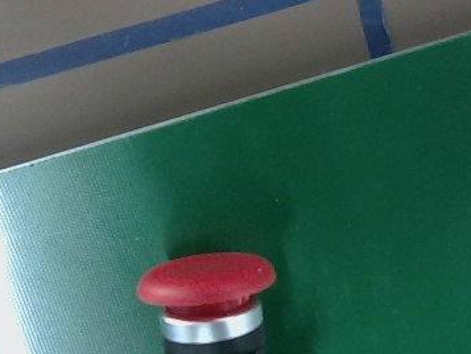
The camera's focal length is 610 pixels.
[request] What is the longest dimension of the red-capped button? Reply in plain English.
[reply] Tip to tip, the red-capped button measures about 3.8 cm.
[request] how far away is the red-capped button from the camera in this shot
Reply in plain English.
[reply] The distance between the lens and the red-capped button is 16.2 cm.
